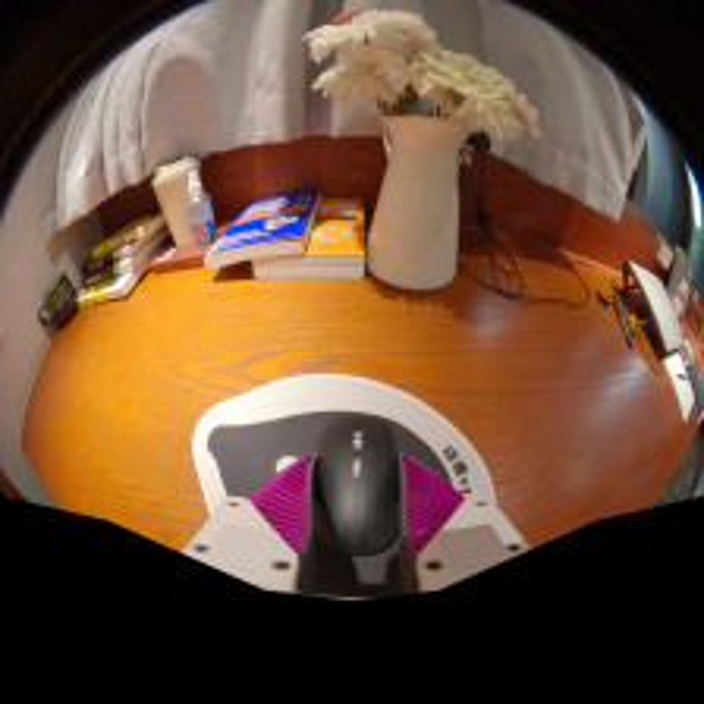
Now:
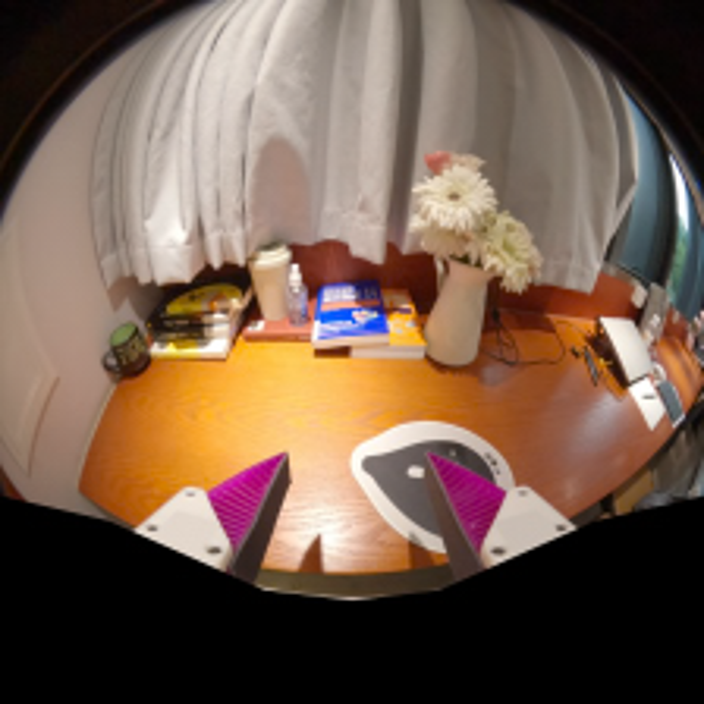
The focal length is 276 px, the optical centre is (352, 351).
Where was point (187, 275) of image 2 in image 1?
[84, 207]
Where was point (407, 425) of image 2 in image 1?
[301, 379]
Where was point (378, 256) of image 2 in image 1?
[280, 131]
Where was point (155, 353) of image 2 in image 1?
[80, 300]
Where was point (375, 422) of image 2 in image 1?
[255, 371]
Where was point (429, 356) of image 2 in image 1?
[371, 274]
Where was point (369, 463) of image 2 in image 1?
[220, 438]
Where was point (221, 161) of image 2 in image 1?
[121, 95]
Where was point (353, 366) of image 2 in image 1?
[255, 289]
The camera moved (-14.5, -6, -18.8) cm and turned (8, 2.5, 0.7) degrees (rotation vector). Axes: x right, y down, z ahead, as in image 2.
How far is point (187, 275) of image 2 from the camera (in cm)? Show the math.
In image 1: (84, 207)
Lens distortion: too large to triangulate
Depth by eye ≈ 39.5 cm
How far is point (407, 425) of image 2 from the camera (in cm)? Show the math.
In image 1: (301, 379)
Lens distortion: small
Without the rotation = (301, 379) rotated by (-8, -2.5, -0.7) degrees = (288, 420)
Shift in x = 288 - 407 = -119 px
Pixels from centre = 288 - 352 = -64 px
Depth = (focal length · move right - pixels from centre · move ahead) / shift = (276 · (-14.5) - (-64) · (-18.8)) / (-119) = (-4002 - 1203.2) / (-119) = -5205.2 / (-119) = 43.7 cm
